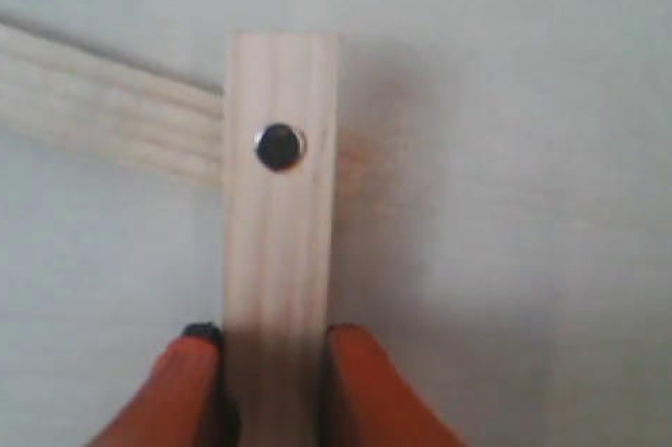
you're the gripper. is the slat seen at (283, 77) less than 3cm from your fingertips? no
